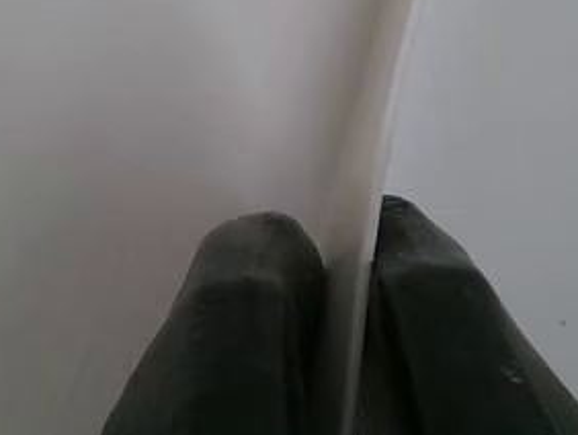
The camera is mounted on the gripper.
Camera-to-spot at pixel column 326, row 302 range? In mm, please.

About 82mm from the camera.

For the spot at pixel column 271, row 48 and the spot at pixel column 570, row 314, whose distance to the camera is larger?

That would be the spot at pixel column 271, row 48.

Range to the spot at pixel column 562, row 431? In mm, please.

About 63mm.

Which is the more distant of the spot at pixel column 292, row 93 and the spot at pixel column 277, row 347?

My answer is the spot at pixel column 292, row 93.

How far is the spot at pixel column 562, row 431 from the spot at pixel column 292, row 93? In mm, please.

Around 79mm.

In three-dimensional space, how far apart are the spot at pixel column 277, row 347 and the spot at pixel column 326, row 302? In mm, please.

Around 16mm.

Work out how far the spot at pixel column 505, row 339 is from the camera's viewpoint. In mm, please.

Somewhere near 68mm.

